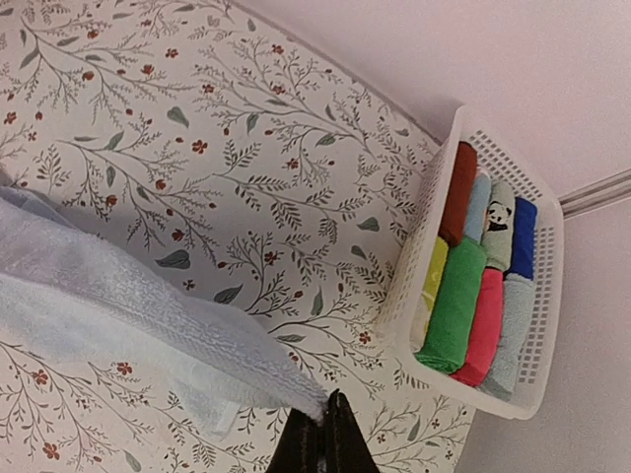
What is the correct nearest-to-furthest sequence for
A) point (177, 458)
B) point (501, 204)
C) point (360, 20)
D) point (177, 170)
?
1. point (177, 458)
2. point (177, 170)
3. point (360, 20)
4. point (501, 204)

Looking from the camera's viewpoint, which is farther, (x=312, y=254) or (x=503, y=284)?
(x=503, y=284)

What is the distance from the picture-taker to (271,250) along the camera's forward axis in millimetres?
344

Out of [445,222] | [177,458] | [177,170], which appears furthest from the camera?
[445,222]

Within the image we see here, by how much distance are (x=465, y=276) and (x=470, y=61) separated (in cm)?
28.3

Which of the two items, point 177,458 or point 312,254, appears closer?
point 177,458

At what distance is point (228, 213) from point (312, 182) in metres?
0.10

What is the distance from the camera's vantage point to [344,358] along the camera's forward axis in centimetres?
34.7

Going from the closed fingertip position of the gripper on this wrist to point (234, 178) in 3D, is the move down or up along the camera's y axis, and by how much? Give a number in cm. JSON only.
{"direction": "up", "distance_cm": 11.1}

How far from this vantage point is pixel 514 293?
383mm

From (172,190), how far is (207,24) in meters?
0.25

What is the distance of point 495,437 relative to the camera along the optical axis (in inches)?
14.74

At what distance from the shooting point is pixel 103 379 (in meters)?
0.24

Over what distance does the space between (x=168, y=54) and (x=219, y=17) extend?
10.6 centimetres

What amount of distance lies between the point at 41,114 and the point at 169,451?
0.37 m

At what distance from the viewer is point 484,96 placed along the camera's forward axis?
411mm

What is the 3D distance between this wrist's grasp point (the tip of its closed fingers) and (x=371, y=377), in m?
0.29

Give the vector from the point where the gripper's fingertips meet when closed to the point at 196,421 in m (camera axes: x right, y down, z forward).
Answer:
(-0.114, 0.123, 0.175)

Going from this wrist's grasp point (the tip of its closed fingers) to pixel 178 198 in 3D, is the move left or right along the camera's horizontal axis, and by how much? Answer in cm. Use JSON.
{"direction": "left", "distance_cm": 14.0}

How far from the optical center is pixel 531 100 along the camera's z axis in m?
0.38

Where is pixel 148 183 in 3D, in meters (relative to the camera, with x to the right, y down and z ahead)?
(-0.169, -0.051, 0.306)

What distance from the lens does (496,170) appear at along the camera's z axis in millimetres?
445

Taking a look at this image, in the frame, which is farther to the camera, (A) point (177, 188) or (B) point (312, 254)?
(B) point (312, 254)

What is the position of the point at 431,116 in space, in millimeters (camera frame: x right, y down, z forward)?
(178, -184, 484)

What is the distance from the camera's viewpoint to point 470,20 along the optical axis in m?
0.33

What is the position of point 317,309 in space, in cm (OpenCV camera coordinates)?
(0.1, 8.0, 34.8)

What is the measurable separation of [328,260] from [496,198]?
0.27m
